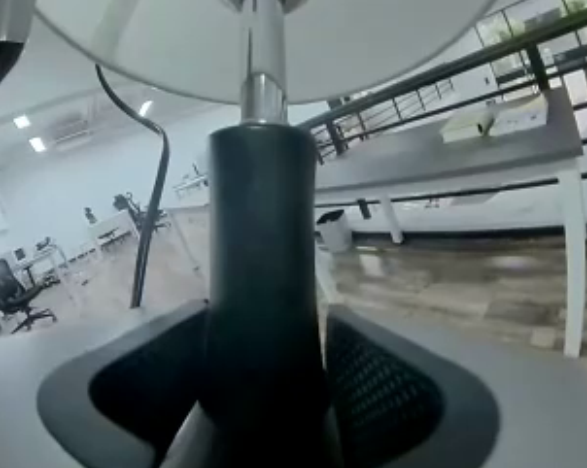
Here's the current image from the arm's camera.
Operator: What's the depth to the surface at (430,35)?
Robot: about 13.0 cm
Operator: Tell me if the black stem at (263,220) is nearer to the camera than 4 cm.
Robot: no
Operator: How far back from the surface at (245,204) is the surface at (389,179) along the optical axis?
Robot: about 85.3 cm
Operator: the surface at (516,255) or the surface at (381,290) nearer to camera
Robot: the surface at (516,255)
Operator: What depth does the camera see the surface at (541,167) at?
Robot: about 58.2 cm
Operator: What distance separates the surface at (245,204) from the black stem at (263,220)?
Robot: about 0.7 cm
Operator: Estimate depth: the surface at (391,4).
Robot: about 11.9 cm
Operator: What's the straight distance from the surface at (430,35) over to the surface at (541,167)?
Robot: about 68.7 cm
